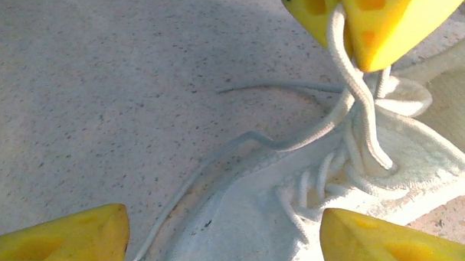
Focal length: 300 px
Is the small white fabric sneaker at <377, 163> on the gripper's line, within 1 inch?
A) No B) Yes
A
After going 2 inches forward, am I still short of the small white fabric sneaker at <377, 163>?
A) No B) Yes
A
